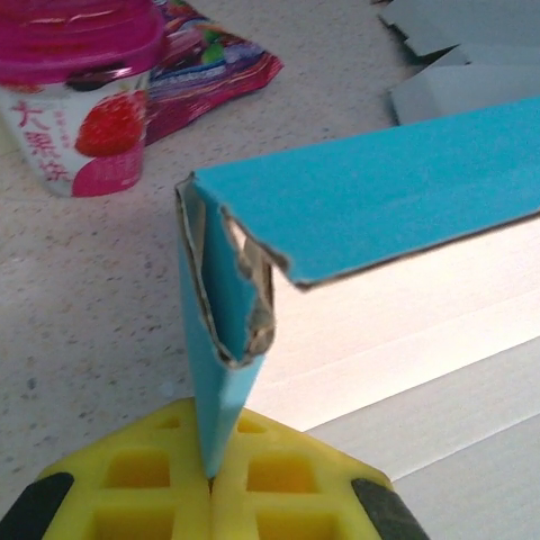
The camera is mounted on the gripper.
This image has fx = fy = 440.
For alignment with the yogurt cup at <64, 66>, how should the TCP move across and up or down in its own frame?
You'd move 0.062 m left and 0.066 m up.
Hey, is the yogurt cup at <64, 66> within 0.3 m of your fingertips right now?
Yes.
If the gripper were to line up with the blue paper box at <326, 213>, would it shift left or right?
Pretty sure it's right.
